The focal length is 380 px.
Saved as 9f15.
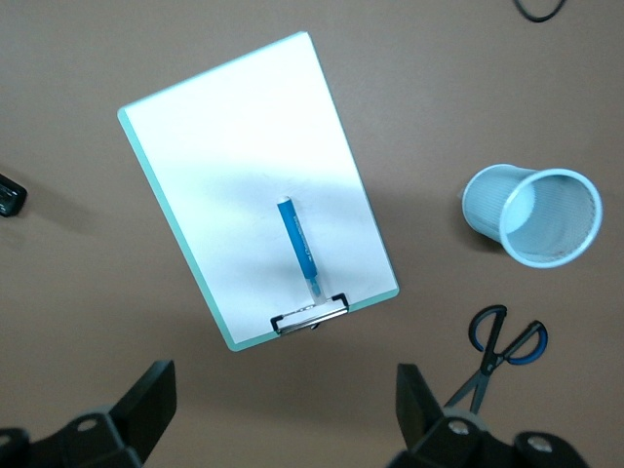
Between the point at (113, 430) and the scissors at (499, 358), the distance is 0.472 metres.
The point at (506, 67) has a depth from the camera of 0.393 metres.
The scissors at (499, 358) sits 0.467 metres from the camera.
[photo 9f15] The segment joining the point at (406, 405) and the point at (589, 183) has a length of 0.299 metres.
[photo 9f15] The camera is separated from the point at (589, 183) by 0.323 metres.
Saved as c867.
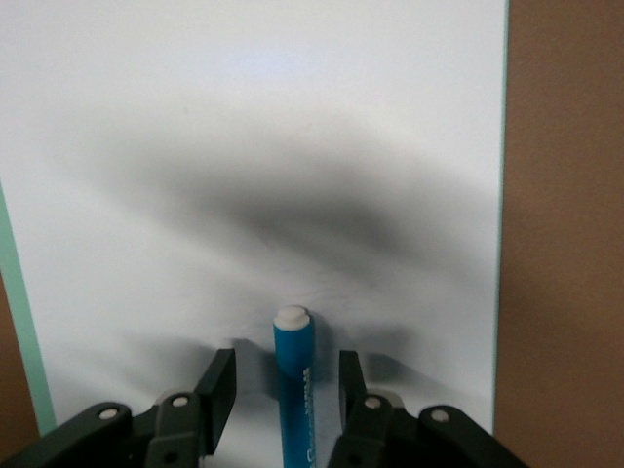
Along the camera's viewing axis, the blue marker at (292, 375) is 0.157 metres out.
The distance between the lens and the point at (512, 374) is 0.169 metres.
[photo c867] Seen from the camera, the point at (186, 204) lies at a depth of 0.159 metres.
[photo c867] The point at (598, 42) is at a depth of 0.140 metres.
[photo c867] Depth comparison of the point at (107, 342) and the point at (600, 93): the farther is the point at (107, 342).
